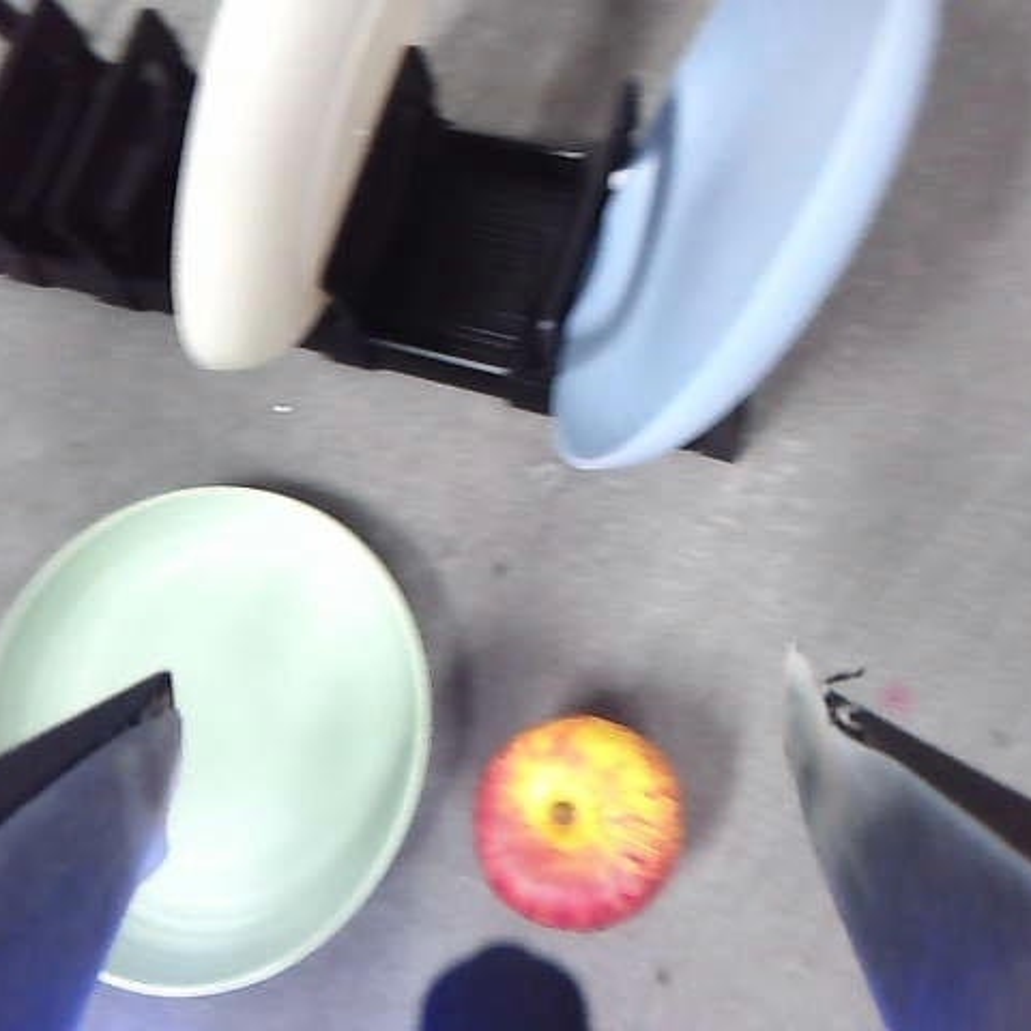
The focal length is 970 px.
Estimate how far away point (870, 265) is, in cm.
39.5
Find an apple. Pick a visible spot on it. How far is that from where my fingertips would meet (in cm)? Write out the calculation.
Where the fingertips would meet: at (488, 699), depth ≈ 13.4 cm
Apple: at (578, 821), depth ≈ 31.3 cm
Ahead = object depth − fingertip depth = 31.3 − 13.4 = 17.9 cm
Right of the fingertips ≈ 2.9 cm
Down from the fingertips ≈ 7.4 cm
Straight-line distance = √(ahead² + right² + down²) = √(17.9² + 2.9² + 7.4²) = 19.6 cm
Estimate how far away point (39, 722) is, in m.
0.420
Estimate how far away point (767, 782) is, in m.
0.362
